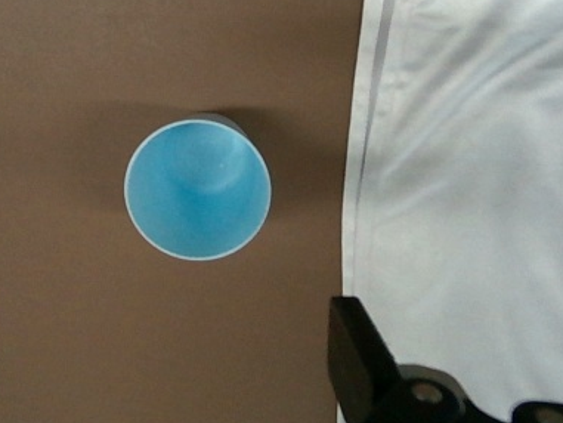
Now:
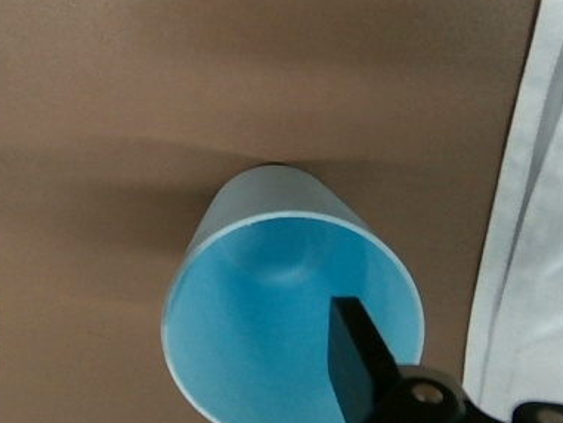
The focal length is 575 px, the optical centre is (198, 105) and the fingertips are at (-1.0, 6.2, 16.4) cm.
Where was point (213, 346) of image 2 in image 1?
[161, 216]
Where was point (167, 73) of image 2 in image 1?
[133, 57]
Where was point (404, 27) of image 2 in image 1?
[281, 18]
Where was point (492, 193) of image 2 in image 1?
[347, 124]
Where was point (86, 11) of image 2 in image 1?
[79, 20]
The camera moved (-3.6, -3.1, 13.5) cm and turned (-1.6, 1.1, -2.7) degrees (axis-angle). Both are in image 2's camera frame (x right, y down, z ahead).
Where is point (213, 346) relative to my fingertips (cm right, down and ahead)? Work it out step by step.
Match in image 1: (161, 216)
Lens distortion: small
Without the rotation = (161, 216) rotated by (1.6, -1.1, 2.7) degrees = (145, 197)
Shift in y = 197 - 346 = -149 px
Pixels from centre = 197 - 105 = 92 px
Depth = (focal length · move down - pixels from centre · move ahead) / shift = (575 · (-3.1) - 92 · 13.5) / (-149) = (-1782.5 - 1242) / (-149) = -3024.5 / (-149) = 20.3 cm
Right of the camera = (x - centre x) · depth / focal length = (213 - 198) · 20.3 / 575 = 0.5 cm
Down from the camera = (y - centre y) · depth / focal length = (346 - 105) · 20.3 / 575 = 8.5 cm
Offset = (right, down, depth) - fingertips = (0.5, 8.5, 20.3) - (-1.0, 6.2, 16.4) = (1.5, 2.3, 3.9) cm
Between the fingers? no
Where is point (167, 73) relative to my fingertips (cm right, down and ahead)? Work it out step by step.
Match in image 1: (133, 57)
Lens distortion: small
Without the rotation = (133, 57) rotated by (1.6, -1.1, 2.7) degrees = (124, 37)
Shift in x = 124 - 167 = -43 px
Pixels from centre = 124 - 198 = -74 px
Depth = (focal length · move right - pixels from centre · move ahead) / shift = (575 · (-3.6) - (-74) · 13.5) / (-43) = (-2070 - (-999)) / (-43) = -1071 / (-43) = 24.9 cm
Right of the camera = (x - centre x) · depth / focal length = (167 - 198) · 24.9 / 575 = -1.3 cm
Down from the camera = (y - centre y) · depth / focal length = (73 - 105) · 24.9 / 575 = -1.4 cm
Offset = (right, down, depth) - fingertips = (-1.3, -1.4, 24.9) - (-1.0, 6.2, 16.4) = (-0.3, -7.6, 8.5) cm
Between the fingers? no
